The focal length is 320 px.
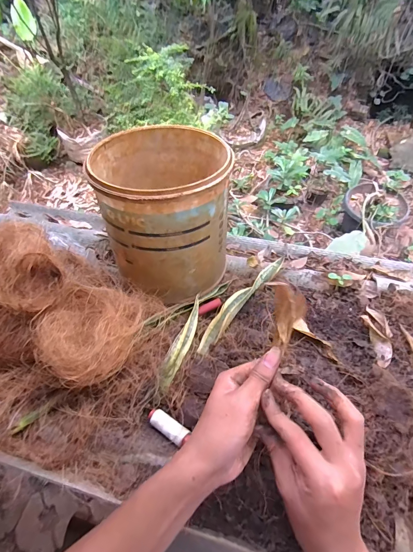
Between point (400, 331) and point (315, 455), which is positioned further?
point (400, 331)

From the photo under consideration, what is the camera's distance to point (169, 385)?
38.9 cm

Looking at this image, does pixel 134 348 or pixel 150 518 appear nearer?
pixel 150 518

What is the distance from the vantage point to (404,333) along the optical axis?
41.8 centimetres

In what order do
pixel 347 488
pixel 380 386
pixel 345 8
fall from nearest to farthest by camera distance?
1. pixel 347 488
2. pixel 380 386
3. pixel 345 8

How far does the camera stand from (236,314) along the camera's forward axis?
459mm

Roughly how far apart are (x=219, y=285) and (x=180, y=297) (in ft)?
0.227

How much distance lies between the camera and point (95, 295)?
1.324 ft

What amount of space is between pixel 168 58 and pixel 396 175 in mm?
1381

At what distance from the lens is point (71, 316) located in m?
0.361

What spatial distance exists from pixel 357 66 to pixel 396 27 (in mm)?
315

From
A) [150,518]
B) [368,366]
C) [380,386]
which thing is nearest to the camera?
[150,518]

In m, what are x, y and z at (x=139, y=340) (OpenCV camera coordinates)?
(-0.086, 0.082, 0.412)

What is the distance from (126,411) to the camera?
0.378 m

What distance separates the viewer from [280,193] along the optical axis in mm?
1824

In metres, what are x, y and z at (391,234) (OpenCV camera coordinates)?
(0.976, -0.217, 1.685)

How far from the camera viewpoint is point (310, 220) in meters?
2.034

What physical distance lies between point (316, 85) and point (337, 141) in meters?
0.605

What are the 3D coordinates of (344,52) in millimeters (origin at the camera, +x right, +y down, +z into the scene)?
(968, -1564, 2242)

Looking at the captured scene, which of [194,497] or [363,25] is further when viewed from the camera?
[363,25]

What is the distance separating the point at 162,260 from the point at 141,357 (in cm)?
12.6

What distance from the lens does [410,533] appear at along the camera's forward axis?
11.71 inches

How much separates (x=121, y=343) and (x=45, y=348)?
0.265 ft
